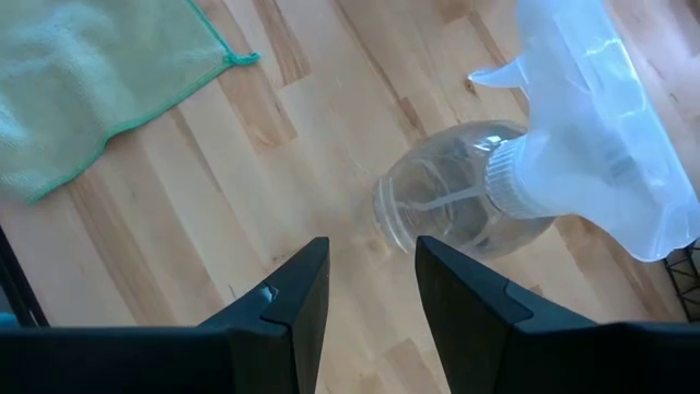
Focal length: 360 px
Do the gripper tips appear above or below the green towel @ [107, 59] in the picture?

Below

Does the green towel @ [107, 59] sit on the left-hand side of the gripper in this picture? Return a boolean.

True

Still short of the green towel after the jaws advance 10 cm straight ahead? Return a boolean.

True

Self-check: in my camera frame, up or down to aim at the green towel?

up

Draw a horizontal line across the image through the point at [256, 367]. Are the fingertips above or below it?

Above

